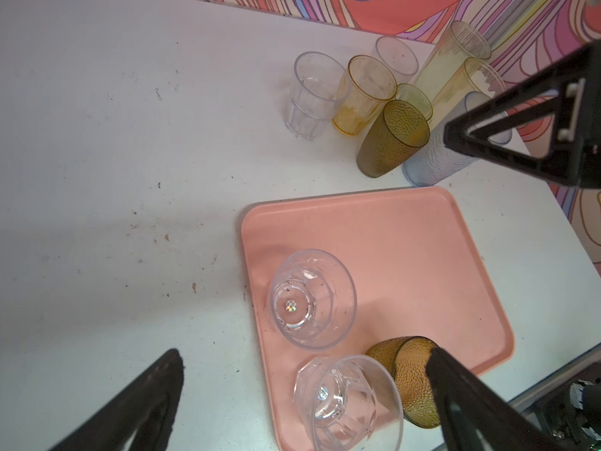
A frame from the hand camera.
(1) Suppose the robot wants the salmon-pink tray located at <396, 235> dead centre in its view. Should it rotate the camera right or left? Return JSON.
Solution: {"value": "right"}
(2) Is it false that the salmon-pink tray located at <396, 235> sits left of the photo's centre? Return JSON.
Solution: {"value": "yes"}
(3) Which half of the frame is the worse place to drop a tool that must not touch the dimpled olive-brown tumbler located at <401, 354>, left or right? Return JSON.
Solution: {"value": "right"}
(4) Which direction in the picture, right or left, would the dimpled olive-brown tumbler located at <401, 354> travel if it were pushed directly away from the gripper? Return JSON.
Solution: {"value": "right"}
